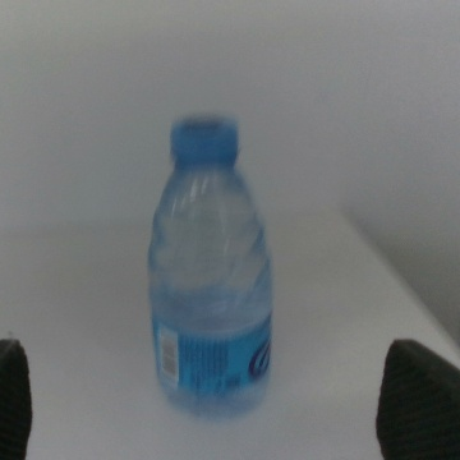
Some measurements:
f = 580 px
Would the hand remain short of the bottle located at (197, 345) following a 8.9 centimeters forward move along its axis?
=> yep
